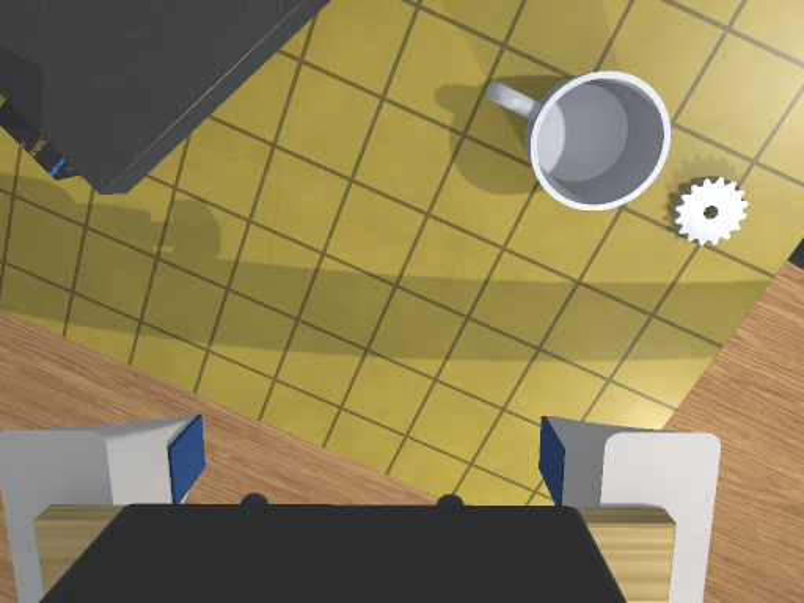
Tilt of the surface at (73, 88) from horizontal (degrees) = 13
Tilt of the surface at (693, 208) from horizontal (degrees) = 0
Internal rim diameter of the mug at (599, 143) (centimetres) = 7
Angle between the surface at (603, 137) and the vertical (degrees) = 90
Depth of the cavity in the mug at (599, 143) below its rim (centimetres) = 6
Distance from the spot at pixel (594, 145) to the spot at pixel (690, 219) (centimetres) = 8
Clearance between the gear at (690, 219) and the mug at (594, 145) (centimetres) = 4
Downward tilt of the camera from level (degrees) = 68
